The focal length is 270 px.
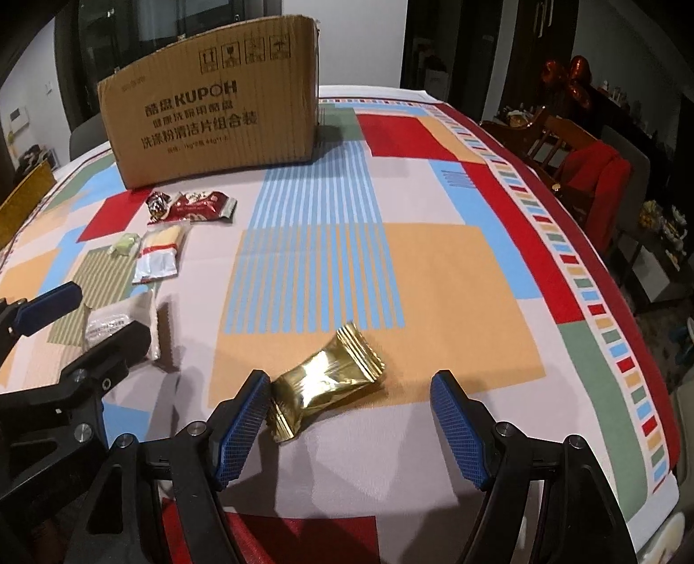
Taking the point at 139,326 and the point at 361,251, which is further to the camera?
the point at 361,251

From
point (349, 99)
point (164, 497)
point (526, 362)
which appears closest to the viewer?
point (164, 497)

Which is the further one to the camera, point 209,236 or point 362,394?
point 209,236

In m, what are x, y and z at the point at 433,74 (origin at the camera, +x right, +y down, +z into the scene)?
(1.012, -2.516, 2.470)

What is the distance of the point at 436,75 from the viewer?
2.478 meters

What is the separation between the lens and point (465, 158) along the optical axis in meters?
0.280

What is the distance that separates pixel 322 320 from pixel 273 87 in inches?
7.70

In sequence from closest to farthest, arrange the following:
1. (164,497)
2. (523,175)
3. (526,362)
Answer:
(164,497), (526,362), (523,175)

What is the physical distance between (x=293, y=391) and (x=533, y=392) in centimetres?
12.3

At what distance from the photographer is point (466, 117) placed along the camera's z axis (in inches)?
16.39

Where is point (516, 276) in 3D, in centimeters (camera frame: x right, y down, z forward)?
(11.8, -0.6, 16.5)

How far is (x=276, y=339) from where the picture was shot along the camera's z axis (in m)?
0.134

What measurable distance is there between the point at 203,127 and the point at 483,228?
0.860ft

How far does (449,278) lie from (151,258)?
0.672 ft

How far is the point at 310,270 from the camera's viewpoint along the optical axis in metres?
0.163

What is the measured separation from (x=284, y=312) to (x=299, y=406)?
0.056 meters

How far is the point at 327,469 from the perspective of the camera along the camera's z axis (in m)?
0.093

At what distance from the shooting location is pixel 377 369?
4.39 inches

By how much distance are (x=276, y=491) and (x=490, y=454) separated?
8.4 cm

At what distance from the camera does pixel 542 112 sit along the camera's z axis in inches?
19.92

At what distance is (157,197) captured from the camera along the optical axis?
0.196 meters

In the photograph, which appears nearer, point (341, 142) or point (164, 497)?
point (164, 497)

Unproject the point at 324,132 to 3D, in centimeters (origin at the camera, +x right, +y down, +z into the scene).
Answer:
(-2.9, -19.1, 31.3)
